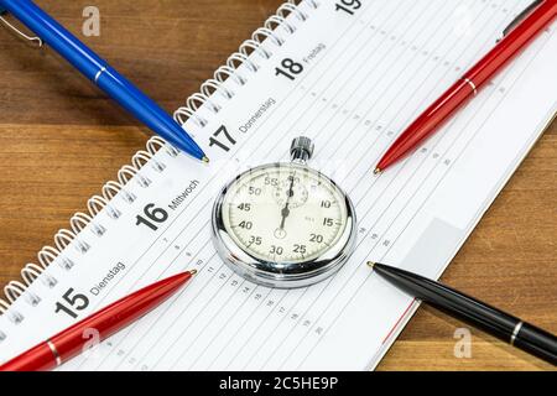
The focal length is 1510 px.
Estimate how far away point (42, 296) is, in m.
0.57
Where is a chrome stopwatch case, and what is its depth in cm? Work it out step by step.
Location: (284, 223)
Opposite edges: (212, 227), (354, 219)
Size in the image = sqrt((354 - 212)^2 + (227 - 219)^2) = 142 px
Real size ≈ 5.5 cm
Depth = focal length * real size / size in the image = 1510 * 5.5 / 142 = 58.5 cm
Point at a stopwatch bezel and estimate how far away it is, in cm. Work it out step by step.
Location: (286, 269)
Opposite edges: (212, 238), (353, 250)
Size in the image = sqrt((353 - 212)^2 + (250 - 238)^2) = 142 px
Real size ≈ 5.4 cm
Depth = focal length * real size / size in the image = 1510 * 5.4 / 142 = 57.4 cm
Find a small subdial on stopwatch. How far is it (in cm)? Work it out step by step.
Location: (291, 193)
Opposite edges: (274, 191), (307, 197)
Size in the image = sqrt((307 - 274)^2 + (197 - 191)^2) = 34 px
Real size ≈ 1.3 cm
Depth = focal length * real size / size in the image = 1510 * 1.3 / 34 = 57.7 cm
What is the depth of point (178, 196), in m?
0.60
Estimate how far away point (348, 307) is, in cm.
57.3
